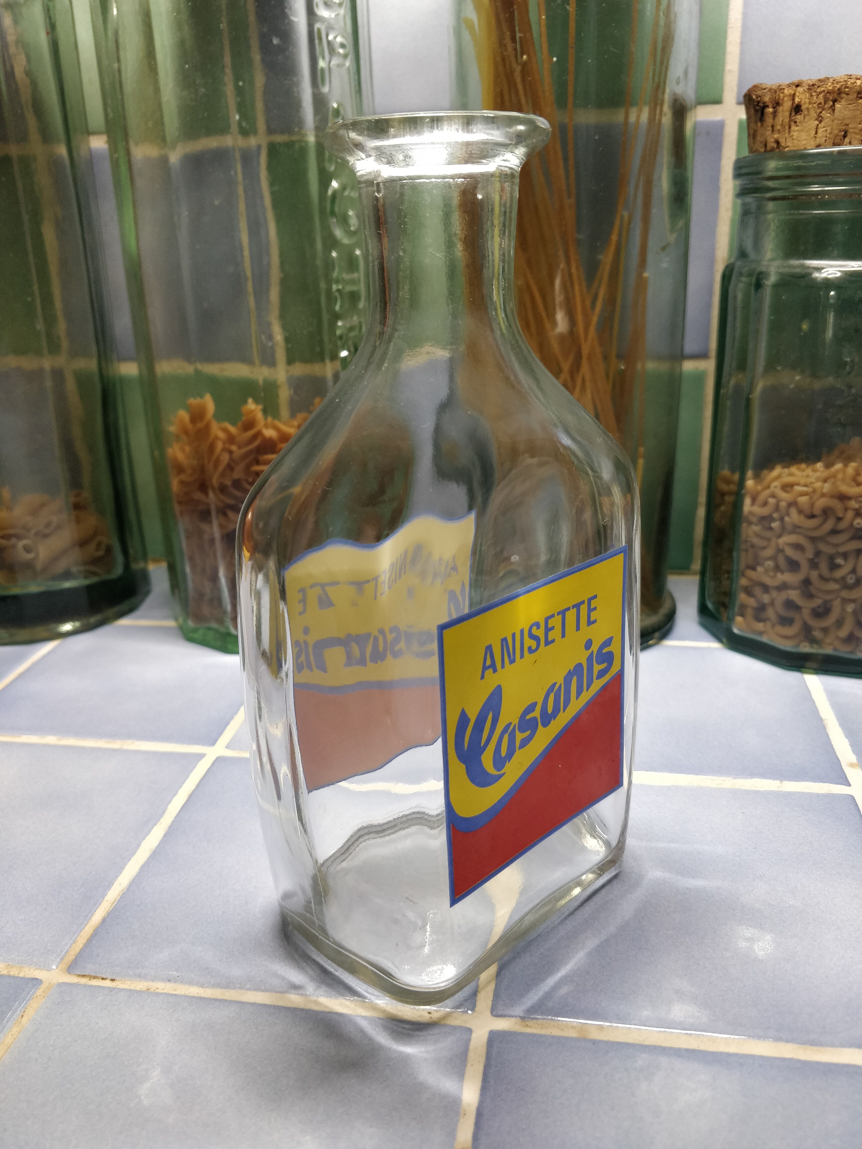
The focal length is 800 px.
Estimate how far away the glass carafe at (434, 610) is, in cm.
21.0
